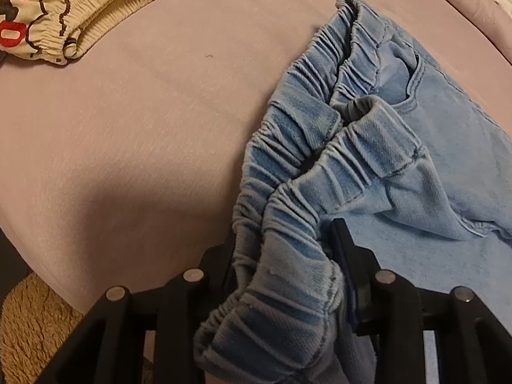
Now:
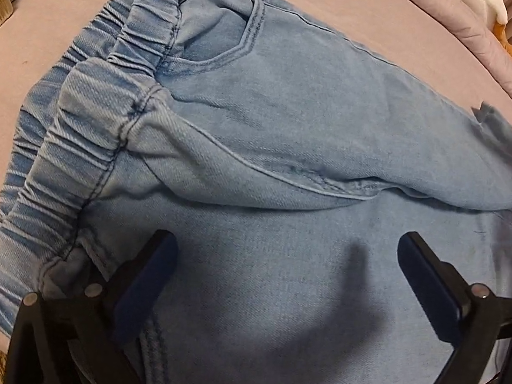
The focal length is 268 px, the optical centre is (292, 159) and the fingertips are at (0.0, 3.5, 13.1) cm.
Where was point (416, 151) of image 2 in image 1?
out of view
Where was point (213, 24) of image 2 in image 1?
[395, 72]
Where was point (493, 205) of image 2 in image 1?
out of view
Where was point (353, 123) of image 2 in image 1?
[478, 176]
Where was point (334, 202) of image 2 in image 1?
[471, 236]
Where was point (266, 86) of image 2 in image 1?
[432, 138]
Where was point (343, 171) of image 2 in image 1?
[478, 215]
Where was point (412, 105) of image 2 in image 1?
[510, 165]
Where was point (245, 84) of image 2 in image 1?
[423, 134]
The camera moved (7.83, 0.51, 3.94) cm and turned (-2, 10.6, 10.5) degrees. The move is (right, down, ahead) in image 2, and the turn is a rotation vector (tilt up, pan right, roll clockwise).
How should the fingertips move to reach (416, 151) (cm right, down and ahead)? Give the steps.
Match in image 1: out of view, so can't triangulate
Estimated depth ≈ 16.4 cm
Right of the camera ≈ 8.2 cm
Down from the camera ≈ -0.5 cm
Offset = (right, down, depth) − fingertips = (8.2, -0.5, 16.4) − (0.0, 3.5, 13.1) = (8.2, -4.0, 3.3) cm
If I closed now, would that point be between the fingertips? no
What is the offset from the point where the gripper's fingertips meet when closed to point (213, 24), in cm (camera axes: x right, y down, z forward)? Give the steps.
Match in image 1: (395, 72)
Lens distortion: too large to triangulate
Estimated depth ≈ 14.8 cm
Right of the camera ≈ -5.0 cm
Down from the camera ≈ -8.5 cm
Offset = (right, down, depth) − fingertips = (-5.0, -8.5, 14.8) − (0.0, 3.5, 13.1) = (-5.0, -12.0, 1.7) cm
If I closed now, would that point be between the fingertips? no
